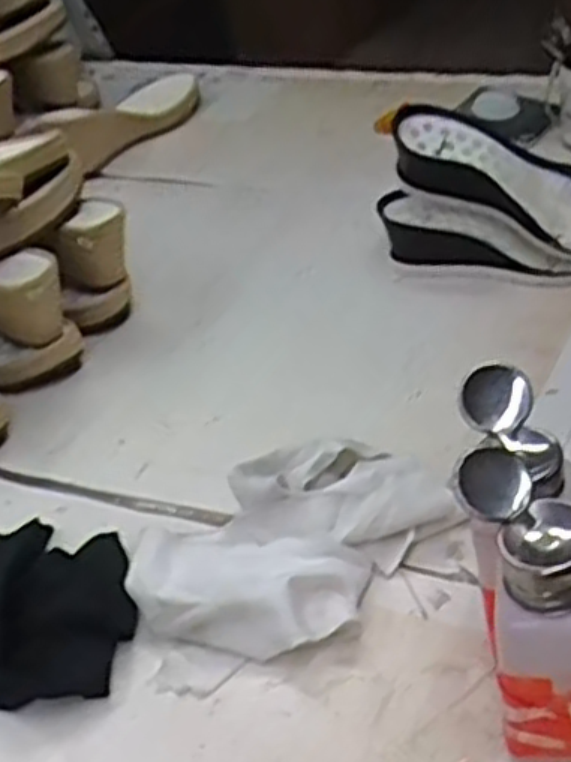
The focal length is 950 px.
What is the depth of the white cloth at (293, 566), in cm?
55.9
